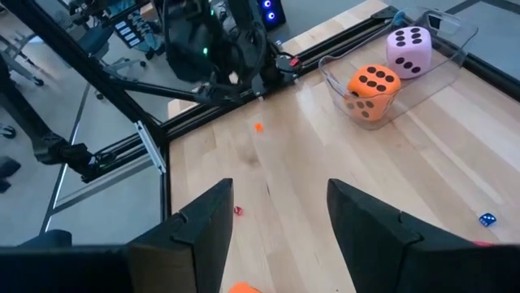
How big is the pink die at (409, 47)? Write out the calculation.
Physical span ~ 10.5 cm
Edges: (409, 27), (409, 77)
Apparent span = 77 - 27 = 50 px
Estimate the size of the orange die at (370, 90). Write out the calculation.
Physical span ~ 10.9 cm
Edges: (355, 117), (384, 68)
Apparent span = sqrt((384 - 355)**2 + (117 - 68)**2) = 57 px
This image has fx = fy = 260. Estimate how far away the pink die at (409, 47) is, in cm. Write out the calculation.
Distance from the camera = focal length * physical span / apparent span = 260 * 10.5 / 50 = 54.6 cm
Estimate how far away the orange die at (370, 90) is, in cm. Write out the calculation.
Distance from the camera = focal length * physical span / apparent span = 260 * 10.9 / 57 = 49.7 cm
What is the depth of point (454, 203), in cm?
41.0
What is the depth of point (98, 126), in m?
2.655
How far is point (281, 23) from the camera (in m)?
2.540
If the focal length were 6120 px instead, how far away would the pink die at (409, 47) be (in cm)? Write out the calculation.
Distance from the camera = focal length * physical span / apparent span = 6120 * 10.5 / 50 = 1285.2 cm
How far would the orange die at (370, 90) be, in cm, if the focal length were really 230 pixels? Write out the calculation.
Distance from the camera = focal length * physical span / apparent span = 230 * 10.9 / 57 = 44.0 cm
